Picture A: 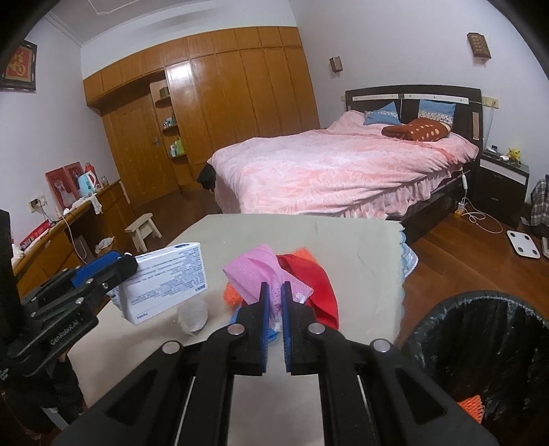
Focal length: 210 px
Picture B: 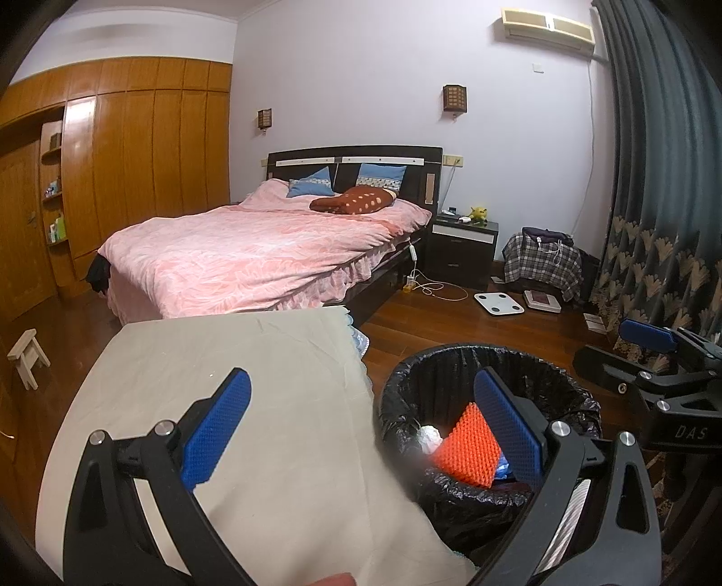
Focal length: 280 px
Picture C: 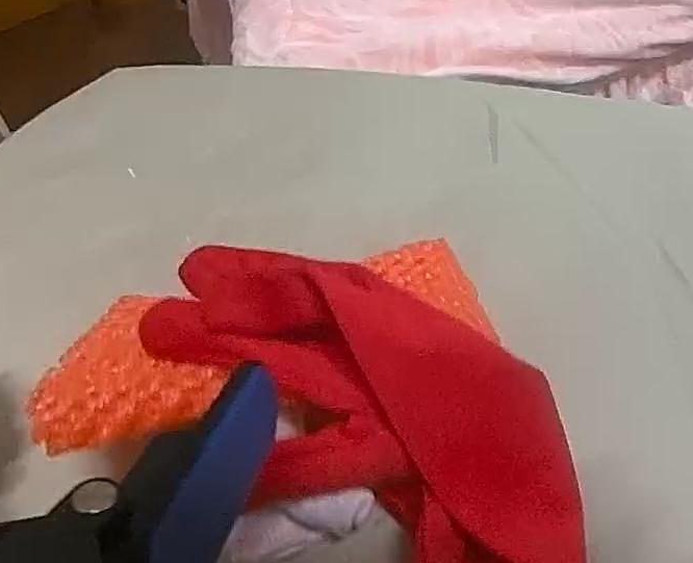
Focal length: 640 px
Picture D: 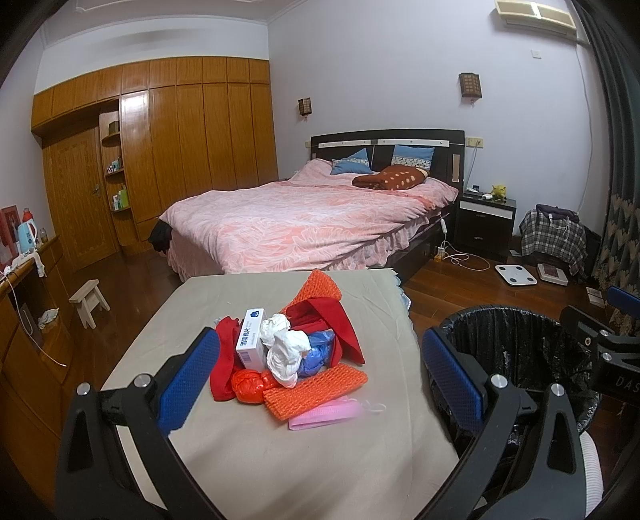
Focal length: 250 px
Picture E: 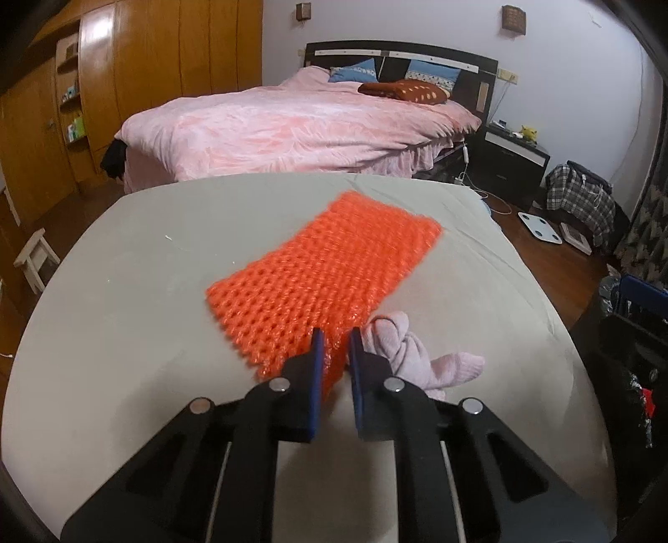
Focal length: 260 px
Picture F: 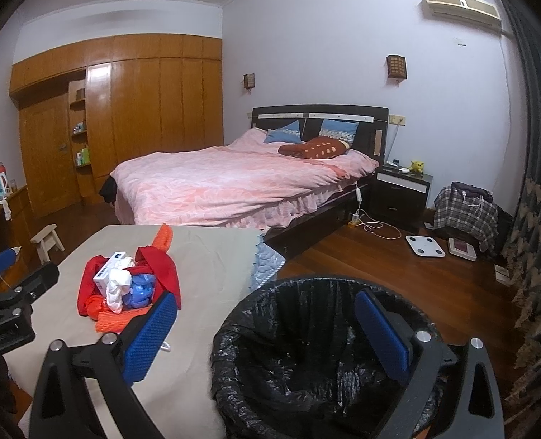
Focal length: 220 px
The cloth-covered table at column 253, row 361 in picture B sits 0.5 m from the camera.
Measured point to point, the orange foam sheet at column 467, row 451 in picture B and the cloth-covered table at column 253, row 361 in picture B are 0.4 m apart.
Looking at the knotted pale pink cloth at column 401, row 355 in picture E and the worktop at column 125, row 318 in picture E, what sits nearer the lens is the knotted pale pink cloth.
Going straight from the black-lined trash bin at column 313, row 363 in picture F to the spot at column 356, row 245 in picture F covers 1.2 m.
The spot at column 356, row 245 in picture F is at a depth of 1.5 m.
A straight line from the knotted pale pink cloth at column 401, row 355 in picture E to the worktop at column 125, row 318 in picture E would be 0.2 m long.
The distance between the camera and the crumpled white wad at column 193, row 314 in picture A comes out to 0.3 m.
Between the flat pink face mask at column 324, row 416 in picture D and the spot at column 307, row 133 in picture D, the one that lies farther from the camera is the spot at column 307, row 133 in picture D.
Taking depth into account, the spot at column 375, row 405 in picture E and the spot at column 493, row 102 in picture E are 2.3 m apart.
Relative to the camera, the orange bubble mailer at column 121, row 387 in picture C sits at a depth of 0.2 m.
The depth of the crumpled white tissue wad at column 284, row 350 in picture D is 0.3 m.
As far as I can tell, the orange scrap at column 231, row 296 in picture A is 0.3 m from the camera.
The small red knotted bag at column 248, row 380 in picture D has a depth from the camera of 0.3 m.
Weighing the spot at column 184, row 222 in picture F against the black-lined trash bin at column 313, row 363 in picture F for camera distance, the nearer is the black-lined trash bin at column 313, row 363 in picture F.
